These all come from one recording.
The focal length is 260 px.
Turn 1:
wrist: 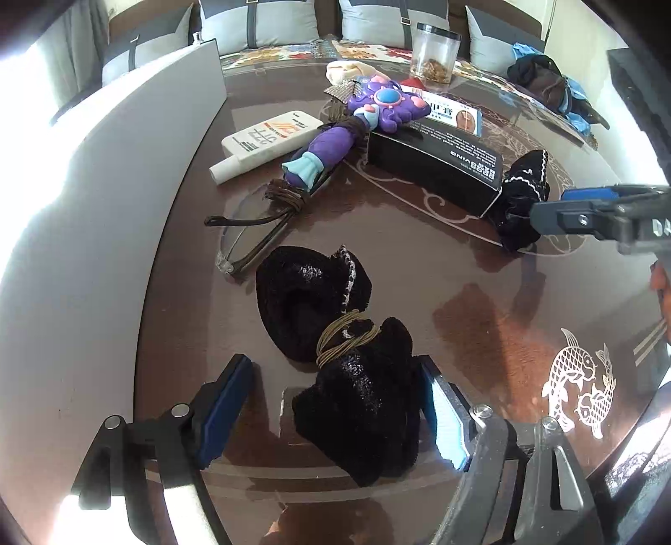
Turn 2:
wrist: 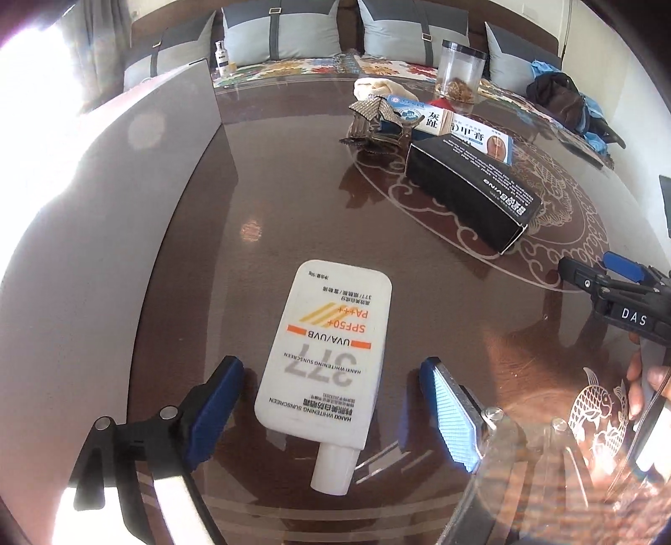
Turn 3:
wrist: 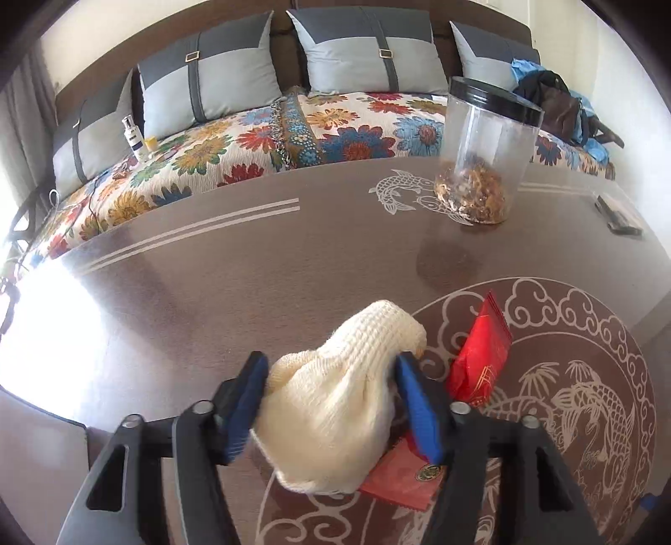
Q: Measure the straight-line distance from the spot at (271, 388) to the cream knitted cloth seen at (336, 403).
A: Approx. 29 millimeters
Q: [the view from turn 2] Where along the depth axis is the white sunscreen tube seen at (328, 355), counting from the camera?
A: Approx. 91 millimeters
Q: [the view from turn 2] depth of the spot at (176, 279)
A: Approx. 149 millimeters
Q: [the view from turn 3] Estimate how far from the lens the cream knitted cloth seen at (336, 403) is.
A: Approx. 94 millimeters
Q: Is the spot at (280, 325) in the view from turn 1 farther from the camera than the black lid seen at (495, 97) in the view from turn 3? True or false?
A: False
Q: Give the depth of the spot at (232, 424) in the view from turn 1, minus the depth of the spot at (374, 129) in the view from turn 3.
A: -437 millimeters
